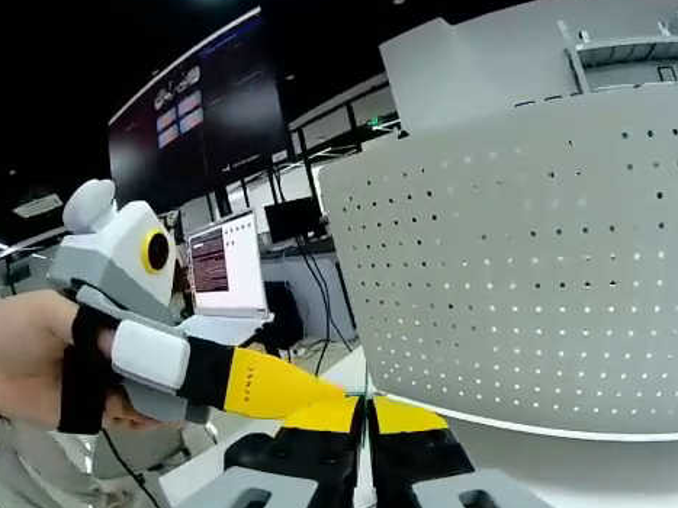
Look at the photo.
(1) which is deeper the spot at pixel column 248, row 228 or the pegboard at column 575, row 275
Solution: the spot at pixel column 248, row 228
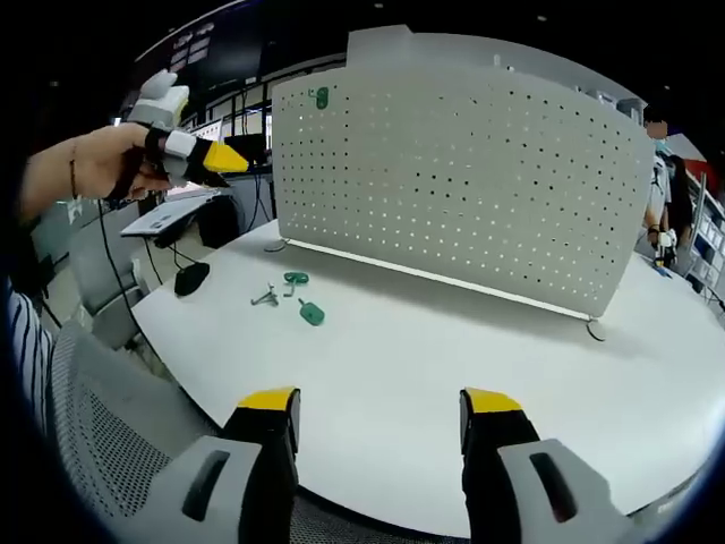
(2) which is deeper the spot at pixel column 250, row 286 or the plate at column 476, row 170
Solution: the spot at pixel column 250, row 286
